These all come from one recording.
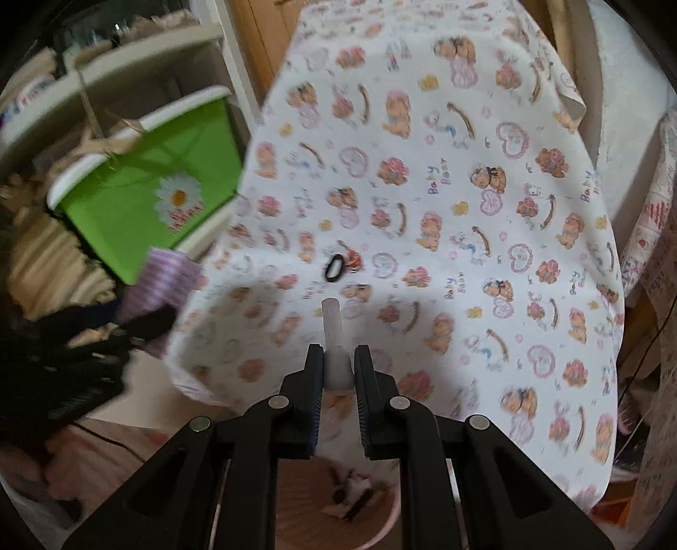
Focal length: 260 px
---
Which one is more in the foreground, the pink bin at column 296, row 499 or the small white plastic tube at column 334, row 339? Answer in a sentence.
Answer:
From the camera's viewpoint, the closer of the pink bin at column 296, row 499 and the small white plastic tube at column 334, row 339 is the small white plastic tube.
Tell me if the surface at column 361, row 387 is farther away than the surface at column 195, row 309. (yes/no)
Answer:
no
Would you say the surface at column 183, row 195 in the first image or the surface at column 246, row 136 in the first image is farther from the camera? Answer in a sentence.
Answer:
Of the pair the surface at column 183, row 195 in the first image and the surface at column 246, row 136 in the first image, the one farther out is the surface at column 246, row 136 in the first image.
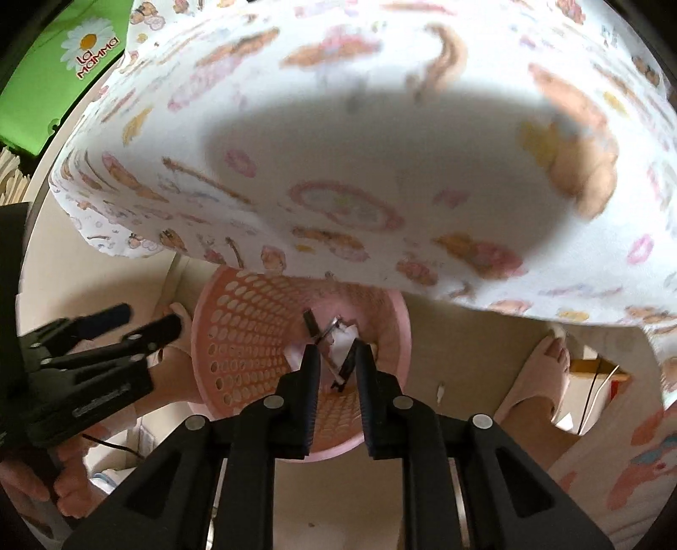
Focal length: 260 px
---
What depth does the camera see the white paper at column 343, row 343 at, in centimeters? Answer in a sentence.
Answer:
The depth at the white paper at column 343, row 343 is 43.4 centimeters.
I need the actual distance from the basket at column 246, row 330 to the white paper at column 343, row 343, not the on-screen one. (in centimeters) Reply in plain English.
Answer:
Straight-line distance, the basket at column 246, row 330 to the white paper at column 343, row 343: 16.7 centimeters.
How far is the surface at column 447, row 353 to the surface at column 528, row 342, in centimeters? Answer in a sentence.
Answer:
The distance separating the surface at column 447, row 353 and the surface at column 528, row 342 is roughly 16.5 centimeters.
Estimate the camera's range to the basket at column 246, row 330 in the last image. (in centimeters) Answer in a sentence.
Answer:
The range from the camera to the basket at column 246, row 330 in the last image is 34.9 centimeters.
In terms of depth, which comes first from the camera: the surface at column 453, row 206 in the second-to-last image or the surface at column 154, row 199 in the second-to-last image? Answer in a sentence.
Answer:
Comparing the surface at column 453, row 206 in the second-to-last image and the surface at column 154, row 199 in the second-to-last image, the smaller distance from the camera belongs to the surface at column 453, row 206 in the second-to-last image.
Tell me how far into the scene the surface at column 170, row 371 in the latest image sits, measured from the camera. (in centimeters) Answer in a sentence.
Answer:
The distance between the lens and the surface at column 170, row 371 in the latest image is 38.6 centimeters.
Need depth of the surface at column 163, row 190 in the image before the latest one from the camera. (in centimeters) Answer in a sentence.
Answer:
Along the camera's viewing axis, the surface at column 163, row 190 in the image before the latest one is 40.1 centimeters out.
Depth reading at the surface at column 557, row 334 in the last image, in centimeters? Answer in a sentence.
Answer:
The z-distance from the camera to the surface at column 557, row 334 in the last image is 36.2 centimeters.
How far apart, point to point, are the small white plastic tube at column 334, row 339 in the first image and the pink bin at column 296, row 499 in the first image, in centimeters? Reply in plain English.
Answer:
Straight-line distance, the small white plastic tube at column 334, row 339 in the first image to the pink bin at column 296, row 499 in the first image: 50.6 centimeters.
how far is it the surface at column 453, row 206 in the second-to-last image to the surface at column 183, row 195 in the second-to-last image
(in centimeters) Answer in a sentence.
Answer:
The surface at column 453, row 206 in the second-to-last image and the surface at column 183, row 195 in the second-to-last image sit about 49.6 centimeters from each other.
